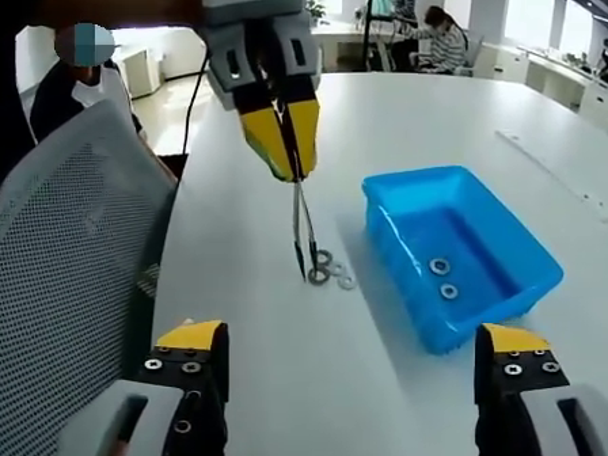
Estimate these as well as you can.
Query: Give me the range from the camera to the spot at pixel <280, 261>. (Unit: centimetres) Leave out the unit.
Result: 26.3
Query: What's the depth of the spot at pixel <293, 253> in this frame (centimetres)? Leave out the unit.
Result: 27.0
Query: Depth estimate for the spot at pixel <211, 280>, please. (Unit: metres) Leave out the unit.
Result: 0.251
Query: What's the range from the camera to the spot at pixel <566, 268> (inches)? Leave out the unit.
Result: 8.4
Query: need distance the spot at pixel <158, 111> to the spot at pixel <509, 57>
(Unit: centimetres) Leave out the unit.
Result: 420.3
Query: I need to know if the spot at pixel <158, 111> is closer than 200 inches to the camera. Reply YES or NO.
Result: YES
